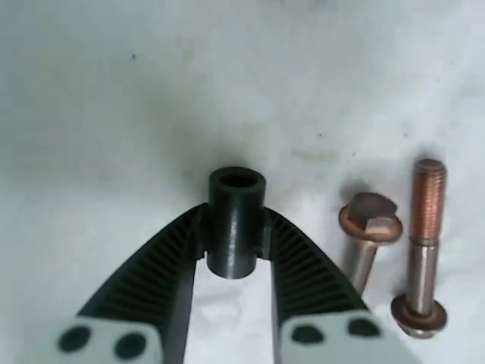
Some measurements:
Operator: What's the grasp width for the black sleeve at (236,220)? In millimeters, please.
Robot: Looks like 26 millimeters.
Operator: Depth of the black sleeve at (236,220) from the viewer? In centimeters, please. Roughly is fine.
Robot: 12 centimeters from the camera.
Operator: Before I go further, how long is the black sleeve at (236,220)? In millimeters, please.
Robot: I make the black sleeve at (236,220) about 42 millimeters.
